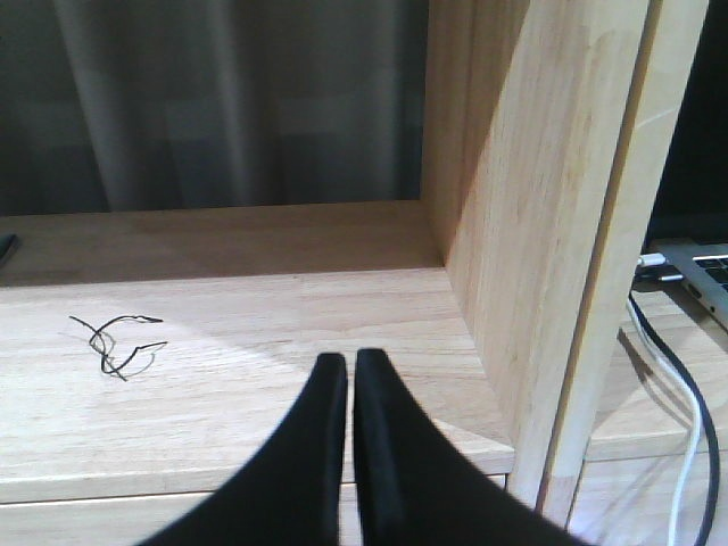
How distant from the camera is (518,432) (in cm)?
28.5

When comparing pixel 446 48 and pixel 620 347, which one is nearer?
pixel 620 347

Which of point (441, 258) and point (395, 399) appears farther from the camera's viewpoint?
point (441, 258)

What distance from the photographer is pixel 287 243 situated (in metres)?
0.49

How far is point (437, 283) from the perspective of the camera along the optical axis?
423mm

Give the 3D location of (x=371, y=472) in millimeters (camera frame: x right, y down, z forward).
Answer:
(3, 30, 76)

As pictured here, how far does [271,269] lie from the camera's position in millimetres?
451

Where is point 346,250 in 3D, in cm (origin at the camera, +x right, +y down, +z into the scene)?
(-0.4, 0.1, 47.3)

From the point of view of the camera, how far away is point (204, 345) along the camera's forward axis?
369 millimetres

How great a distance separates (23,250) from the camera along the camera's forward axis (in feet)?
1.60

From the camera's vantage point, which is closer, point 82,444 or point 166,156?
point 82,444

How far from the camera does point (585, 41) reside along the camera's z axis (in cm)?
19.7

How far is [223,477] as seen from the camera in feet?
0.94

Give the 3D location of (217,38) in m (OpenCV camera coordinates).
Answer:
(-0.128, -0.204, 0.543)

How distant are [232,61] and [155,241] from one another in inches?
7.69

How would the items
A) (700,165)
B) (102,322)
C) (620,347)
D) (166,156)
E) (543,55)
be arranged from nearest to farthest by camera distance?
(543,55), (620,347), (102,322), (700,165), (166,156)

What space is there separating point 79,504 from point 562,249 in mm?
268

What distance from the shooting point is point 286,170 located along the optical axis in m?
0.62

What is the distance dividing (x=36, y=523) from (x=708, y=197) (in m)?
0.50

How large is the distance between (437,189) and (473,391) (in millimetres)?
200

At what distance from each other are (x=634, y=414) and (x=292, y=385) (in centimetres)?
19.2

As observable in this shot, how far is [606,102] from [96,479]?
11.37 inches

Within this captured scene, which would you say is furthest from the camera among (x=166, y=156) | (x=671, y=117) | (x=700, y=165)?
(x=166, y=156)
